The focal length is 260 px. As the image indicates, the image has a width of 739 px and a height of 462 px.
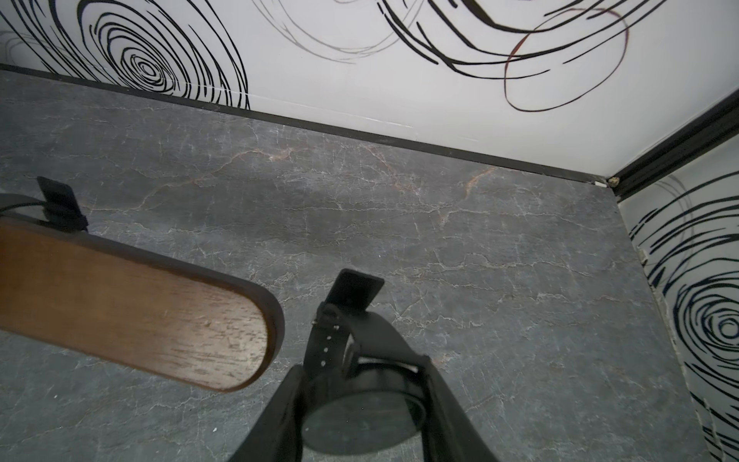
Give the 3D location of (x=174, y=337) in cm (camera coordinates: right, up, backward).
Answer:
(-8.5, -4.6, -11.8)

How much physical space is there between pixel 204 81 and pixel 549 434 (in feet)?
1.939

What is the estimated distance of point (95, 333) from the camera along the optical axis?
0.117m

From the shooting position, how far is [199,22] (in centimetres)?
32.4

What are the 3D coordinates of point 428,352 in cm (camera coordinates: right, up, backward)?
(7.0, -11.9, -27.0)

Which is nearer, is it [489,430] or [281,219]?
[489,430]

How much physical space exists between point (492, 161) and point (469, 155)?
37mm

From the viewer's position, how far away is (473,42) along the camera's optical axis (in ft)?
0.992

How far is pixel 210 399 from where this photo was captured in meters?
0.232

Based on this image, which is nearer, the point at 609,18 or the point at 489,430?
the point at 489,430

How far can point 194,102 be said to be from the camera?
1.319 ft

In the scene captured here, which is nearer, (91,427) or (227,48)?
(91,427)

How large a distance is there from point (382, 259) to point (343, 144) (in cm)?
17.4

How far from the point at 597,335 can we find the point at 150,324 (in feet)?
1.366

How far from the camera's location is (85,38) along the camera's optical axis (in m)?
0.355

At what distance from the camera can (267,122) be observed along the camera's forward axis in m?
0.381

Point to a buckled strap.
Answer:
(360,411)

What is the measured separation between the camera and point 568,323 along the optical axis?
0.300m
